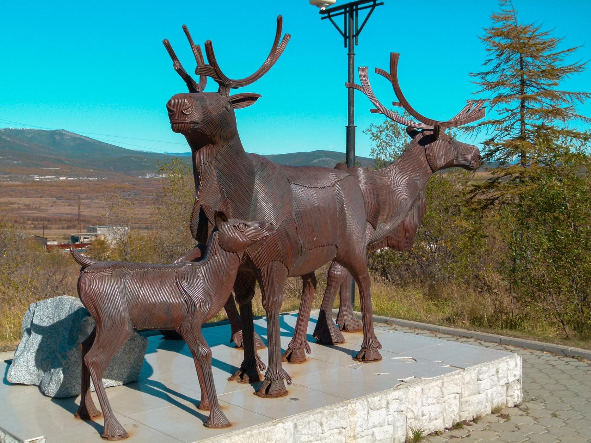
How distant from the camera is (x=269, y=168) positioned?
16.8 feet

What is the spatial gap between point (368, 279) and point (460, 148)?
6.10 ft

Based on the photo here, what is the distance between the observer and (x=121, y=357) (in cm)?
529

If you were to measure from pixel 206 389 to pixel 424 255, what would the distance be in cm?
971

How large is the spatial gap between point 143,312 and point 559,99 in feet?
42.2

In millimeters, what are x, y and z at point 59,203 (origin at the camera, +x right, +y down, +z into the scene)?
(-24980, -1900, 61812)

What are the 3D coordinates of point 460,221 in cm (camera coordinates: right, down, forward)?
(358, 0, 1270)

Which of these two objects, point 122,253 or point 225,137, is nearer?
point 225,137

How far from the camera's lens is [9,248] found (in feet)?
43.7

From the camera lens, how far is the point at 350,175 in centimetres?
606

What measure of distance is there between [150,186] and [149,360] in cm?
6053

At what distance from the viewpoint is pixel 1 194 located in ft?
202

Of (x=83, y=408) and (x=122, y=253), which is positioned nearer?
(x=83, y=408)

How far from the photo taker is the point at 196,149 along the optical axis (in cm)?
461

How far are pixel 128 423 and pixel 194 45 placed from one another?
2991 mm

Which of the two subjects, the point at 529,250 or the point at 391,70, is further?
the point at 529,250

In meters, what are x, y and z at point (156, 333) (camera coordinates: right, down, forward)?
(-1.86, 1.49, 7.80)

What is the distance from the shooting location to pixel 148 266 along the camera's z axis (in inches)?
173

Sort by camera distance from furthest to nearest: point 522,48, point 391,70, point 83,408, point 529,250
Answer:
1. point 522,48
2. point 529,250
3. point 391,70
4. point 83,408

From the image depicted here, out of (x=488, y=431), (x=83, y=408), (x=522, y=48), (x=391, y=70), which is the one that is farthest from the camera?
(x=522, y=48)

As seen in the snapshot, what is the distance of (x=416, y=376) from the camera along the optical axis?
5633 mm

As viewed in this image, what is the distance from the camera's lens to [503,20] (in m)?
14.8

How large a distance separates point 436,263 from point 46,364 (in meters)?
9.63
